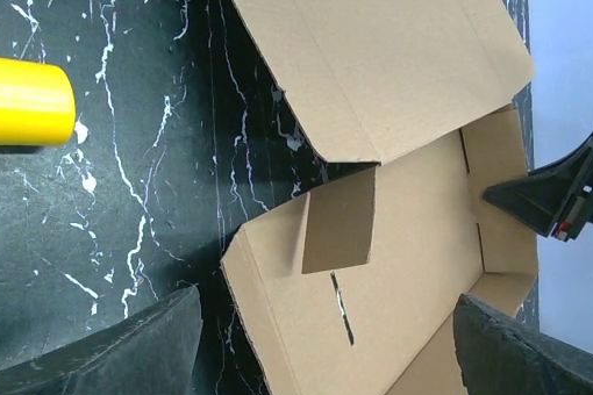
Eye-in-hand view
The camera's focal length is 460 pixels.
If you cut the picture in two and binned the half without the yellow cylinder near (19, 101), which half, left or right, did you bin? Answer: Right.
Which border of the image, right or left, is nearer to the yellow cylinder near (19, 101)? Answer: Left.
